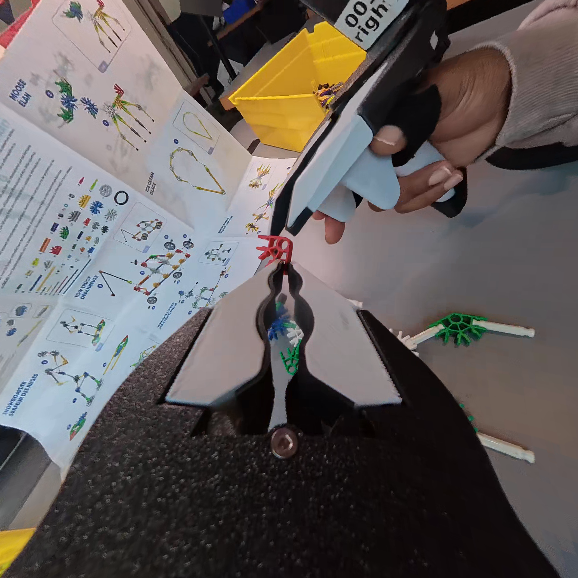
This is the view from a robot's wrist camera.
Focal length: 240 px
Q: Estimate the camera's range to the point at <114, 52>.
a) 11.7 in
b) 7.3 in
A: a) 11.7 in
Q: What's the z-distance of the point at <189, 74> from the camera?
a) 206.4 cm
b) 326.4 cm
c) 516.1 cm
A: b) 326.4 cm
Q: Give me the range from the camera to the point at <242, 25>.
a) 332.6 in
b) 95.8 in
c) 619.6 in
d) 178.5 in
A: b) 95.8 in
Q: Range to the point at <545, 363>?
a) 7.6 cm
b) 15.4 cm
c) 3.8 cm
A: b) 15.4 cm
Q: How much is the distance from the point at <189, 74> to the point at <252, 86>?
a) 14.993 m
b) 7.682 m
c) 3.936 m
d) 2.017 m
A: c) 3.936 m
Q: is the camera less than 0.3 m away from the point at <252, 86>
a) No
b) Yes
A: a) No
